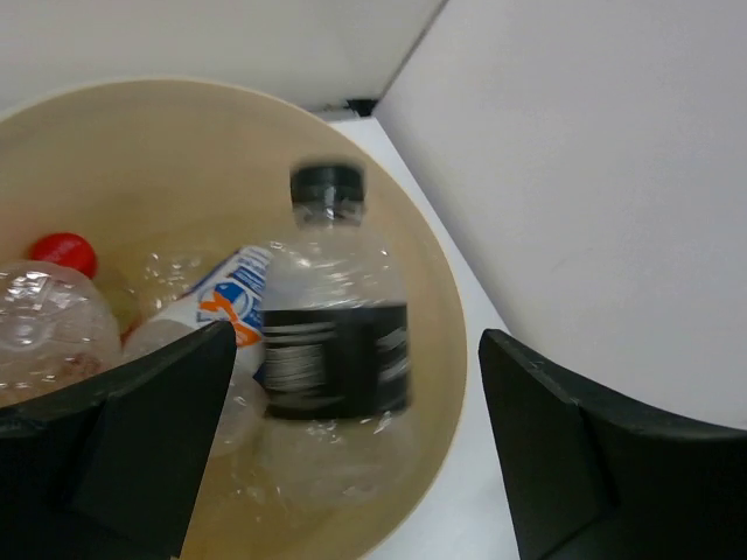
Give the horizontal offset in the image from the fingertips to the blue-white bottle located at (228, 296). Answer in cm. Best guess: 6.1cm left.
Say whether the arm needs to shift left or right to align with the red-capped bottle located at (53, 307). Should be left.
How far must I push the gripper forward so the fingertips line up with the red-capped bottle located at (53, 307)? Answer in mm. Approximately 38mm.
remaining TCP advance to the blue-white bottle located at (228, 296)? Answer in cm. Looks like 4.6cm.
